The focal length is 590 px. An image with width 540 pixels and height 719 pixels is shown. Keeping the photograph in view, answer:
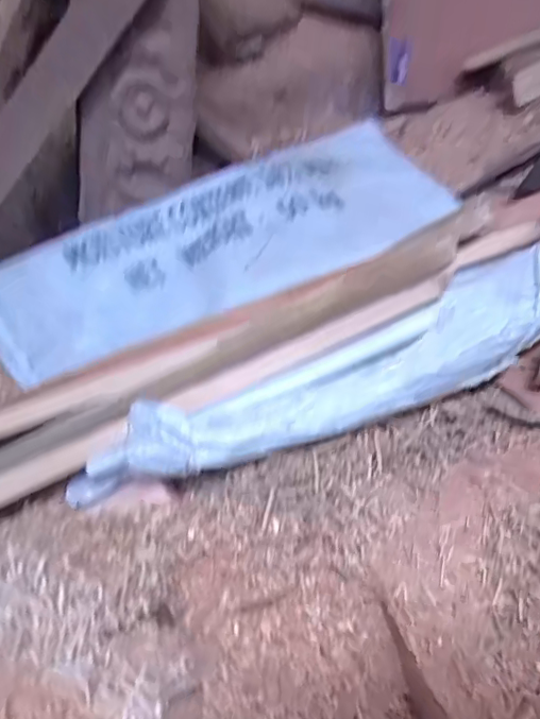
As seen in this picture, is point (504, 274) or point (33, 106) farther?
point (33, 106)

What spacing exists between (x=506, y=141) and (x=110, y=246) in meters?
0.611

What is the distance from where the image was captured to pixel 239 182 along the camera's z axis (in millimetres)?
864

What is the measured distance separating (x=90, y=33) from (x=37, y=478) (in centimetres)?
52.7

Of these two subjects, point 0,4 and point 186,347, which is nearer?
point 186,347

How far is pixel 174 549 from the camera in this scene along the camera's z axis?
1.746ft

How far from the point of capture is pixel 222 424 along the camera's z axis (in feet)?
1.903

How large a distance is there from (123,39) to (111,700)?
2.392ft

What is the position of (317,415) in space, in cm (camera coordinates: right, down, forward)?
(4.9, 6.1, 60.4)

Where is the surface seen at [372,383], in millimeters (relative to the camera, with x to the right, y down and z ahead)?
(112, 30, 644)

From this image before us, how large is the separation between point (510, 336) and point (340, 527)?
0.306 metres

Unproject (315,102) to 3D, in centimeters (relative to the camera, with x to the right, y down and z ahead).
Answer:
(8.0, -38.5, 105.2)

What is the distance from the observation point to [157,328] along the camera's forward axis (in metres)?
0.793

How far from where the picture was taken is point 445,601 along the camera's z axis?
0.543 m

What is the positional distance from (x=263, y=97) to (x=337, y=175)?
9.33 inches

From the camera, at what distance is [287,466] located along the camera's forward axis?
2.029ft

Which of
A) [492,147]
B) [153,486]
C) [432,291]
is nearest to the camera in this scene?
[153,486]

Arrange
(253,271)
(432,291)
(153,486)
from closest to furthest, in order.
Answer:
(153,486) → (432,291) → (253,271)

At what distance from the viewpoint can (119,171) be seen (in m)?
0.936

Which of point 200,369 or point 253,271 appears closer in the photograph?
point 200,369

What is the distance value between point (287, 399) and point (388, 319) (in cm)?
16.5

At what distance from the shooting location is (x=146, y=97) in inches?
34.42

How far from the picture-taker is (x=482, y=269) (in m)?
0.739
